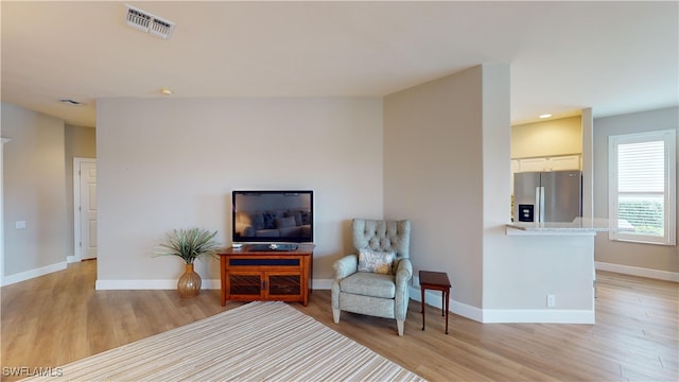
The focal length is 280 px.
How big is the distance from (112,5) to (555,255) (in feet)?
14.6

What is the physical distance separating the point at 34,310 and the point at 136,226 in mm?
1309

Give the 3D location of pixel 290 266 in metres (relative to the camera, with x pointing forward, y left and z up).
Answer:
(3.37, 0.60, -0.92)

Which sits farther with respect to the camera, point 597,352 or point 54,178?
point 54,178

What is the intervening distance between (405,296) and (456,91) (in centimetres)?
229

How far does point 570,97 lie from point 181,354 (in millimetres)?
5590

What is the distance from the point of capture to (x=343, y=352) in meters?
2.35

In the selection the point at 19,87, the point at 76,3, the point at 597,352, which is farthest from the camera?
the point at 19,87

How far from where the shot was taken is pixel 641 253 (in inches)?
177

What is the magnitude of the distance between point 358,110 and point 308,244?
6.60ft

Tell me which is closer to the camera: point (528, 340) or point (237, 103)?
point (528, 340)

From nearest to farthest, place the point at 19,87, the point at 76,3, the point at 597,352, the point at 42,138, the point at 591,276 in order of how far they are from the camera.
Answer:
1. the point at 76,3
2. the point at 597,352
3. the point at 591,276
4. the point at 19,87
5. the point at 42,138

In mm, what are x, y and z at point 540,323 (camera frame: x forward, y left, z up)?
(2879, -2086, -1371)

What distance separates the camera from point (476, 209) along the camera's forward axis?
2998 millimetres

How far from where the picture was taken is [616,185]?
15.5ft

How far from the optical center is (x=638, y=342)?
2.53 m

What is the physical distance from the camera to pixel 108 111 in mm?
3939

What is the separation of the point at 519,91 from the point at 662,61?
126cm

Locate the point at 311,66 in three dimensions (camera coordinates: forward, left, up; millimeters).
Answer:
(2949, 299, 1325)

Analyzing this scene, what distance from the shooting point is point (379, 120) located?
12.9ft

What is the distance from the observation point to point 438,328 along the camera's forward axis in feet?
9.16

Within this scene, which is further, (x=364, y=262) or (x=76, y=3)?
(x=364, y=262)

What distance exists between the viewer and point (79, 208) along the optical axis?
5.46m
